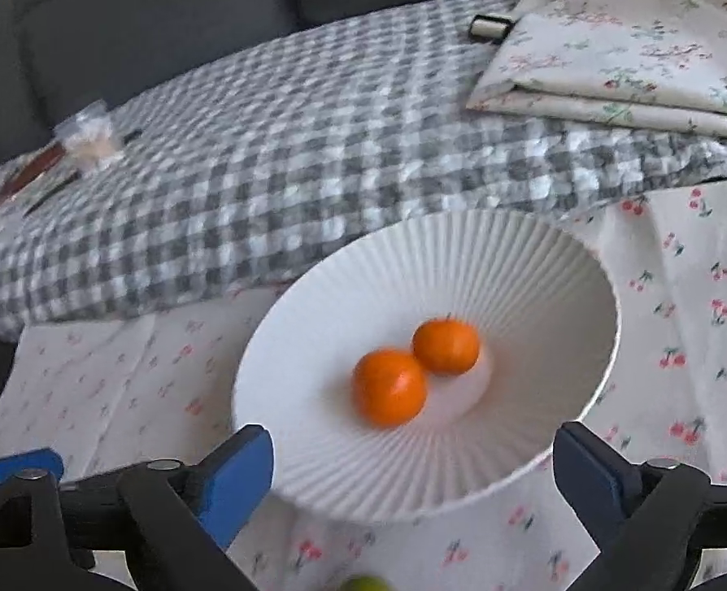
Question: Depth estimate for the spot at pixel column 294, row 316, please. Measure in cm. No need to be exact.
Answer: The camera is 38 centimetres from the spot at pixel column 294, row 316.

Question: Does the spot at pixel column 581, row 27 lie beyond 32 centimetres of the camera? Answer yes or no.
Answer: Yes.

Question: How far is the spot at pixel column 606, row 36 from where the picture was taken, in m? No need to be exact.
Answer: The camera is 0.45 metres from the spot at pixel column 606, row 36.

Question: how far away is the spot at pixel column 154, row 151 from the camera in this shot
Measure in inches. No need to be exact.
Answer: Maybe 25 inches.

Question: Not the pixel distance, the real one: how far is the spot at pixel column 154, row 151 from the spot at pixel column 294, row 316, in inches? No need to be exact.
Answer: Around 14 inches, point to point.

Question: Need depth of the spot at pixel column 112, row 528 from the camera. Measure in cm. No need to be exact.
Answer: That's 8 centimetres.

